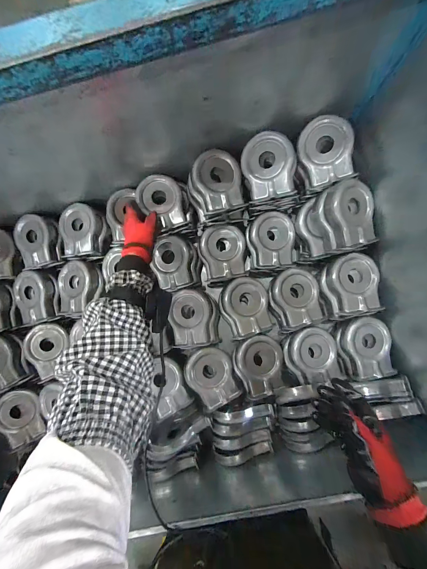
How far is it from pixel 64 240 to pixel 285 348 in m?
0.557

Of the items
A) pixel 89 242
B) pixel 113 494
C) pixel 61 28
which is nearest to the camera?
pixel 113 494

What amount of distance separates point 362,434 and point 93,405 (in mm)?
323

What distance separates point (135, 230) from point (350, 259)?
423 mm

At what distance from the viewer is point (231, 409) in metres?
0.560

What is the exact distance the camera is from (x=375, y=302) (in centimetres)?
49.6

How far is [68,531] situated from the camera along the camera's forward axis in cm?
14.9

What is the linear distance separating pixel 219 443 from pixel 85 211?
0.589 m

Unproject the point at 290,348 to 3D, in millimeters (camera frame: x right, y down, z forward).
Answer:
(163, 135, 522)

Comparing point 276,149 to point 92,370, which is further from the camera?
point 276,149

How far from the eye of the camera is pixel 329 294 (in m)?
0.521

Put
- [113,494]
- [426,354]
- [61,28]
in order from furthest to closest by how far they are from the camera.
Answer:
1. [426,354]
2. [61,28]
3. [113,494]

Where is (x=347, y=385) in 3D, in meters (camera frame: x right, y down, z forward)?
(0.214, 0.161, 0.395)

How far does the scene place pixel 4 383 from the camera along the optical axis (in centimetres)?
53.6

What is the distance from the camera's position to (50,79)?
0.267 m

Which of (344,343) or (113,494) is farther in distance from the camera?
(344,343)

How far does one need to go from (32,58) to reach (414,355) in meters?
0.714

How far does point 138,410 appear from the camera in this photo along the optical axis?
0.271 m

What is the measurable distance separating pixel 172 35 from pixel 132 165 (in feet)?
0.985

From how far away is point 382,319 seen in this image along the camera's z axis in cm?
53.0

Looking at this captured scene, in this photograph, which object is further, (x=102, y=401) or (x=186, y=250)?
(x=186, y=250)

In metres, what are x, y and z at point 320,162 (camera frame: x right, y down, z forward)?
(0.202, -0.230, 0.468)

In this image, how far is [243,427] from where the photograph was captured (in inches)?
19.50
